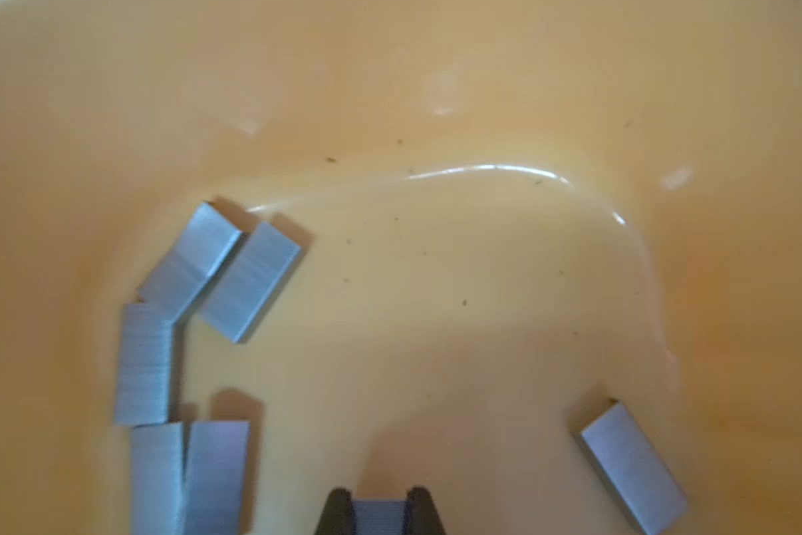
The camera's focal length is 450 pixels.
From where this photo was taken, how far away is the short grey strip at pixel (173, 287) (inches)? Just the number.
4.3
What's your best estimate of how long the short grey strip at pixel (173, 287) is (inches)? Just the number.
1.0
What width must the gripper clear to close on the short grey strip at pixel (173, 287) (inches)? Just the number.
0.5
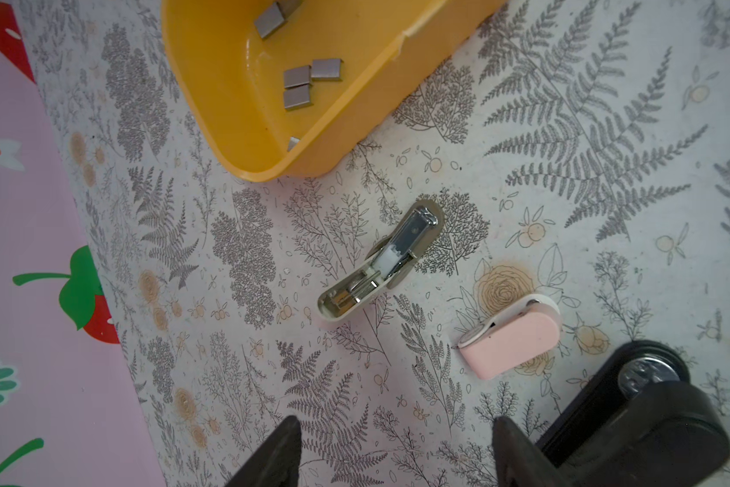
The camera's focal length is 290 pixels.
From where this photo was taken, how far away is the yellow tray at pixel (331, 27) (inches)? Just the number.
8.9
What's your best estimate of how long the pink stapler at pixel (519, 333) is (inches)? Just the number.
2.4
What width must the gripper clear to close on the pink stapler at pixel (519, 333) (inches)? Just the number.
1.4
